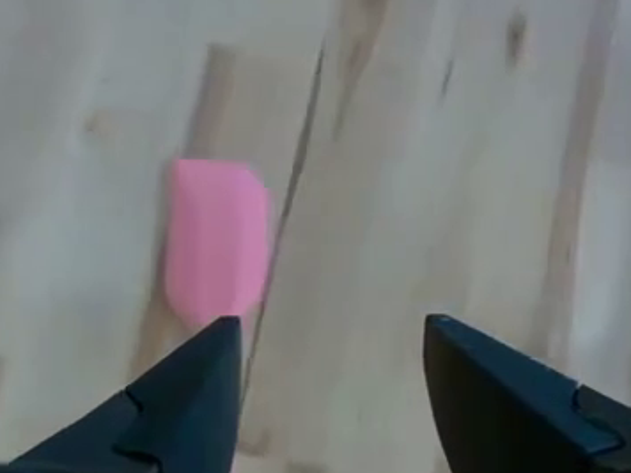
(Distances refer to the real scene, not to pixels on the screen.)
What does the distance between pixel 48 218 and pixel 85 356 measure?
0.053 meters

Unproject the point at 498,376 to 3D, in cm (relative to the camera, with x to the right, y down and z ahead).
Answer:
(2.5, 2.0, 8.1)

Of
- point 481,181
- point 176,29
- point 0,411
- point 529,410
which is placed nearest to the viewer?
point 529,410

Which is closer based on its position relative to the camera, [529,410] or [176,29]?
[529,410]

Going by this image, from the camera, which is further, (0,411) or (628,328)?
(628,328)

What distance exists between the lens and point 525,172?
26.0cm

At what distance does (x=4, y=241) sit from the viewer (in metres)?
0.205

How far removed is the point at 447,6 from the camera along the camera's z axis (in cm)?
25.3

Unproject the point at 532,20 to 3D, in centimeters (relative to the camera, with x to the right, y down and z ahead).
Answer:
(9.6, -9.6, 26.3)

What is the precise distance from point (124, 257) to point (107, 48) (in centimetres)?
7.9

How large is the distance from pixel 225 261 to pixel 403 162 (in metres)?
0.085

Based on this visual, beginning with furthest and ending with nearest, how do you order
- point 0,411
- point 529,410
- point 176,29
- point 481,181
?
point 481,181
point 176,29
point 0,411
point 529,410

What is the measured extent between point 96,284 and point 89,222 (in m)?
0.023

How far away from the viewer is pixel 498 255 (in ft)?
0.836

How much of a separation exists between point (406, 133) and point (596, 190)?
95mm

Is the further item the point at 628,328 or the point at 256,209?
the point at 628,328

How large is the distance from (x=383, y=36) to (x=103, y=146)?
4.83 inches

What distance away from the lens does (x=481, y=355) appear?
0.294 ft

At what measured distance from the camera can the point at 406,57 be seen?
24.7 centimetres

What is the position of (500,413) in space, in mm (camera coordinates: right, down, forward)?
(25, 24, 80)

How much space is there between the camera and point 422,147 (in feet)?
0.812

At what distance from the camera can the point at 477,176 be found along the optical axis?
9.99 inches

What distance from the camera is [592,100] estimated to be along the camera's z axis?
27.0 cm
